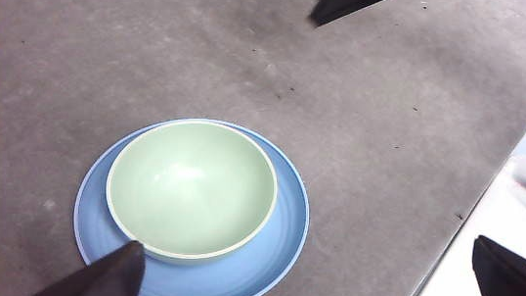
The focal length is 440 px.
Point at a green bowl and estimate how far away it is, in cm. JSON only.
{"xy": [191, 189], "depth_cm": 42.5}
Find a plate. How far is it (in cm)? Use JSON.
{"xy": [217, 285], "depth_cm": 37.4}
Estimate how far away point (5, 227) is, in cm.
37.1
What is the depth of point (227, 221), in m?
0.41
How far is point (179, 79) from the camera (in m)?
0.52
